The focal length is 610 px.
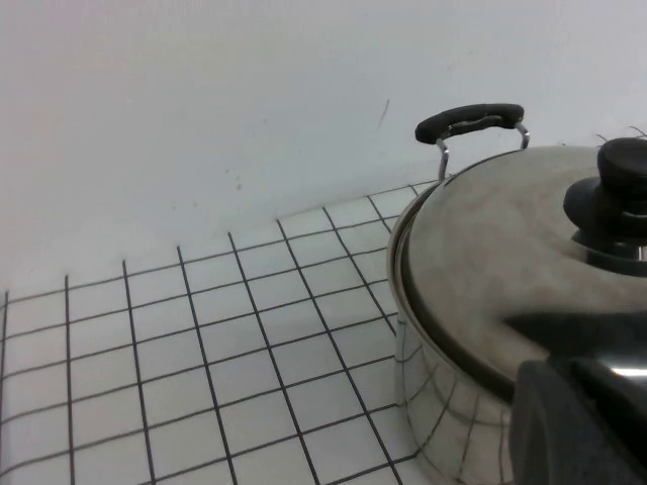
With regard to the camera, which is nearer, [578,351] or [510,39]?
[578,351]

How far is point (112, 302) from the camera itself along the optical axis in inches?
20.81

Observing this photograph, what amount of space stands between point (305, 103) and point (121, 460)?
0.32m

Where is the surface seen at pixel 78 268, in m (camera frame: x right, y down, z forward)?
(-0.212, 0.016, 0.541)

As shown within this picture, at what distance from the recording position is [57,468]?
0.41m

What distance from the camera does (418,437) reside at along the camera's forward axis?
0.40m

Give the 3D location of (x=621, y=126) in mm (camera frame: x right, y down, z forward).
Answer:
(356, -146, 727)

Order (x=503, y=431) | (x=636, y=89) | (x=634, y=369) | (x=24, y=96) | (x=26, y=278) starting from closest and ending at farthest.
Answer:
1. (x=634, y=369)
2. (x=503, y=431)
3. (x=24, y=96)
4. (x=26, y=278)
5. (x=636, y=89)

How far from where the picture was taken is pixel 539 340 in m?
0.28

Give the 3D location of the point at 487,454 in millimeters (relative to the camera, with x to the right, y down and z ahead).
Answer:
(92, 112, 336)

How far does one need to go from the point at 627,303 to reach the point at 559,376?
19.6cm

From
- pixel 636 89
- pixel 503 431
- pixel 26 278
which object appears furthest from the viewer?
pixel 636 89

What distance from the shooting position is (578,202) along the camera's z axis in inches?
12.23

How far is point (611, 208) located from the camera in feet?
0.96

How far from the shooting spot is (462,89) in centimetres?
59.6

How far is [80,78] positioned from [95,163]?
0.231 ft

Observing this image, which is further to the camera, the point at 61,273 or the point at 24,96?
the point at 61,273

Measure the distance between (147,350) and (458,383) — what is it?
27.4cm

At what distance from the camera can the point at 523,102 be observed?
0.64 meters

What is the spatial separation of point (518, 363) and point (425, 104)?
367 millimetres

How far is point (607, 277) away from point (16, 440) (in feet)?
1.27

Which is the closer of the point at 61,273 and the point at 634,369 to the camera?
the point at 634,369

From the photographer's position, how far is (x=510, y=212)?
1.066 feet
